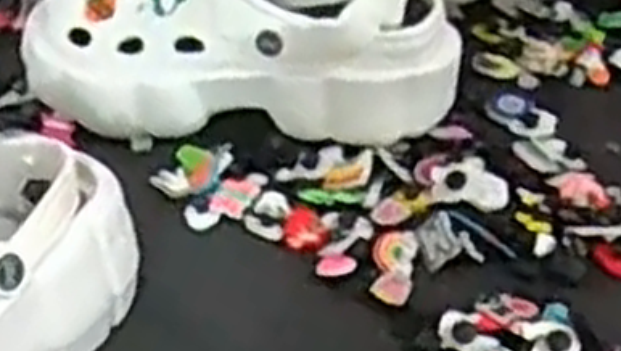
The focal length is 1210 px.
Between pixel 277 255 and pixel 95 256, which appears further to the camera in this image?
pixel 277 255

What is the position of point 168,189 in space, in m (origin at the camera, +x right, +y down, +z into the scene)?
(-0.080, 0.008, 0.672)

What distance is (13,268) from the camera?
0.519 m

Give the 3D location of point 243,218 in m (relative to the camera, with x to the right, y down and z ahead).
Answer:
(-0.036, 0.023, 0.658)

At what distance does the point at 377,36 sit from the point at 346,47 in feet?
0.059

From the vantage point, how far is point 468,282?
61.6 cm

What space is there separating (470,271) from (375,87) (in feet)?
0.400

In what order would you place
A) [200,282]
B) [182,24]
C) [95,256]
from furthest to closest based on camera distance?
[182,24], [200,282], [95,256]

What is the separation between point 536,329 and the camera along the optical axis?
56.9cm

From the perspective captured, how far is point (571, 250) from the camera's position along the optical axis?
623 mm

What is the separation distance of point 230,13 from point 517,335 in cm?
24.5

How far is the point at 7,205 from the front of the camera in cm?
53.0

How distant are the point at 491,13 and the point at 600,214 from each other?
0.232 metres

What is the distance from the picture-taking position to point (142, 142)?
2.348ft

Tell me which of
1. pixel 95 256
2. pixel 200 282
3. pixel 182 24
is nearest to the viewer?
pixel 95 256

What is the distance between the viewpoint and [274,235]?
2.118 ft

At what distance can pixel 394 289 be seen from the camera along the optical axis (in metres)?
0.602

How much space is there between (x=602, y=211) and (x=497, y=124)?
0.102m

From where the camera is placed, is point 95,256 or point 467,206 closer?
point 95,256

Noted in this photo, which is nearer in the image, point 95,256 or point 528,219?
point 95,256

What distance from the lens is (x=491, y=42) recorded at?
31.17 inches

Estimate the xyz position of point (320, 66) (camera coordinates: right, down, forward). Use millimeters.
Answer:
(6, -59, 662)

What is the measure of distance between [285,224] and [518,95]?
0.188m
